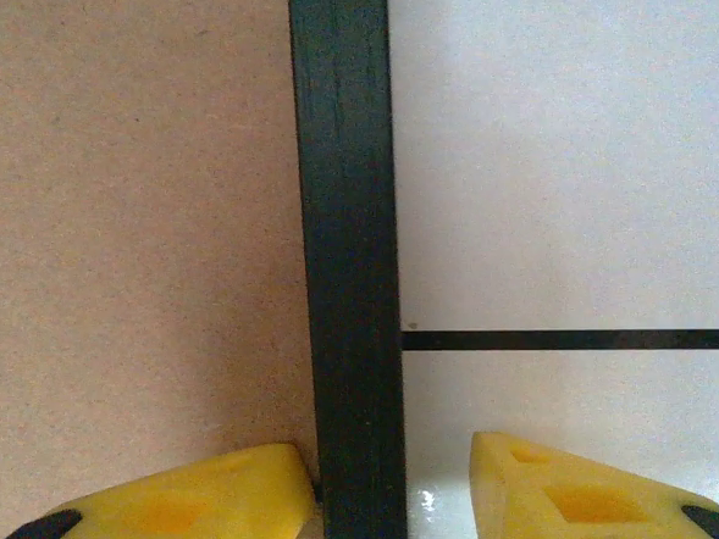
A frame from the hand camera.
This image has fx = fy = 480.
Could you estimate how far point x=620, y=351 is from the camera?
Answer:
The z-distance from the camera to point x=620, y=351 is 90 mm.
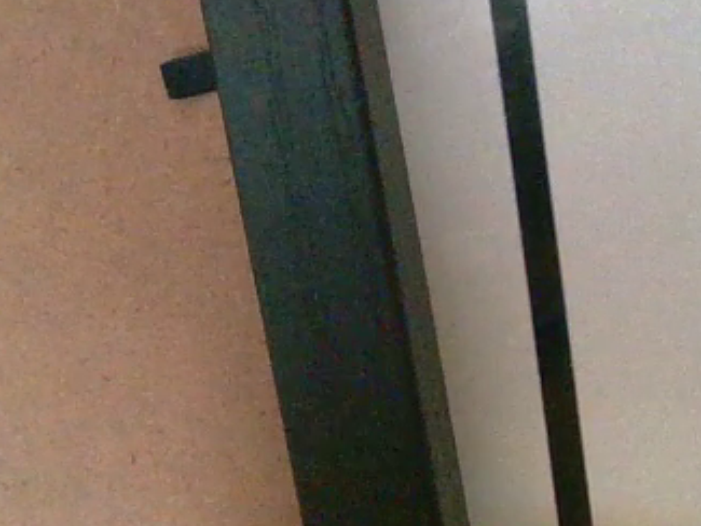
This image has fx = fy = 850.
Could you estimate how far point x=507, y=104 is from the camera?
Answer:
The z-distance from the camera to point x=507, y=104 is 93 mm.
